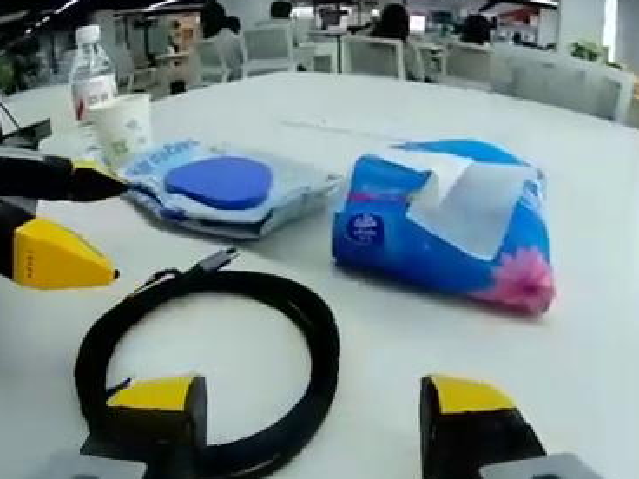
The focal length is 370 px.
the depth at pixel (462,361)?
Maybe 16.7 cm.

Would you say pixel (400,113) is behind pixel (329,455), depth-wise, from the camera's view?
Yes.

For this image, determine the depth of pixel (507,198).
18.1 cm.

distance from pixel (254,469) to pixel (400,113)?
Roughly 60.3 cm.

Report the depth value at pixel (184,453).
Estimated at 7.2 cm.

